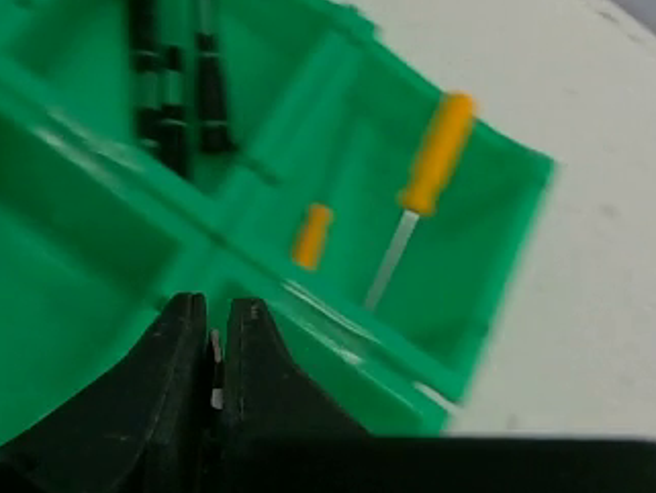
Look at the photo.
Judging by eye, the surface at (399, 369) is 32.5 centimeters from the camera.
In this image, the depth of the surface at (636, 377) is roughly 48.4 centimeters.
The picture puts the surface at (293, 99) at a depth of 34.2 centimeters.
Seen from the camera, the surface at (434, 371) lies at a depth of 32.7 centimeters.
